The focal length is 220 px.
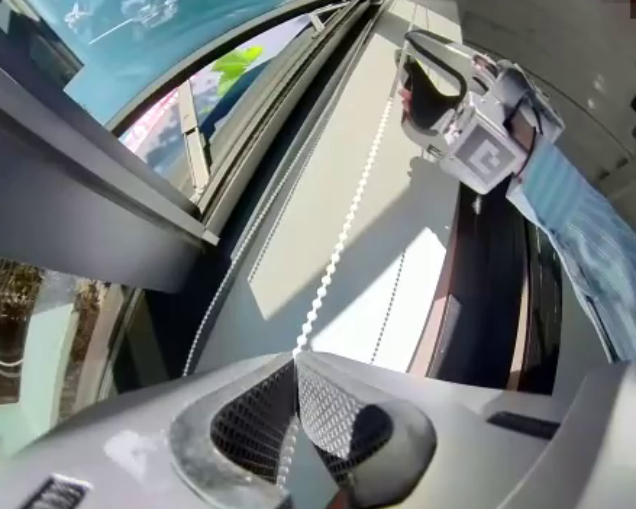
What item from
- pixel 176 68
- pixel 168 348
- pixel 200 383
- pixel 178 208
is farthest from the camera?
pixel 176 68

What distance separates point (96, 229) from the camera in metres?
0.111

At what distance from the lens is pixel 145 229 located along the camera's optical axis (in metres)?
0.157

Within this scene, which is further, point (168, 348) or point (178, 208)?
point (168, 348)

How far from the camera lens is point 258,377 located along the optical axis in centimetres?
7.9

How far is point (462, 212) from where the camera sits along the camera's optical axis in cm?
31.8

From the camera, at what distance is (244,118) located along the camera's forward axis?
0.920 feet

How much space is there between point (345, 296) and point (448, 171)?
184mm

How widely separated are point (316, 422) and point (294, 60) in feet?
1.533

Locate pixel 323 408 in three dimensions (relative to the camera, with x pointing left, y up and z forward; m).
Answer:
(-0.004, -0.068, 0.087)

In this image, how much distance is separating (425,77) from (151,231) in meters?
0.339

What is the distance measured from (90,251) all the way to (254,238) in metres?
0.191

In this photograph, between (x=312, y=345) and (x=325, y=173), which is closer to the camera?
(x=312, y=345)

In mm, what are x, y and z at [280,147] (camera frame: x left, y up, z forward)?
(51, 152, 286)

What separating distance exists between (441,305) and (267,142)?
1.036 feet

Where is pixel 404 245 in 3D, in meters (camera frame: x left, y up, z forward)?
(-0.114, 0.011, 0.282)

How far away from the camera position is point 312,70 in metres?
0.299

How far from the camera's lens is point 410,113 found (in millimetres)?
206

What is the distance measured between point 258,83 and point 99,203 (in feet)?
1.175

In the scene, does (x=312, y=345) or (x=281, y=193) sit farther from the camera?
(x=281, y=193)

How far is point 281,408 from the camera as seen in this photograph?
0.095m

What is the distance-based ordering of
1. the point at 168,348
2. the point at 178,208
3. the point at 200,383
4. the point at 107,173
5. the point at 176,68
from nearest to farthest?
the point at 200,383, the point at 107,173, the point at 178,208, the point at 168,348, the point at 176,68

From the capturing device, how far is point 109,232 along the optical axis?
123 millimetres
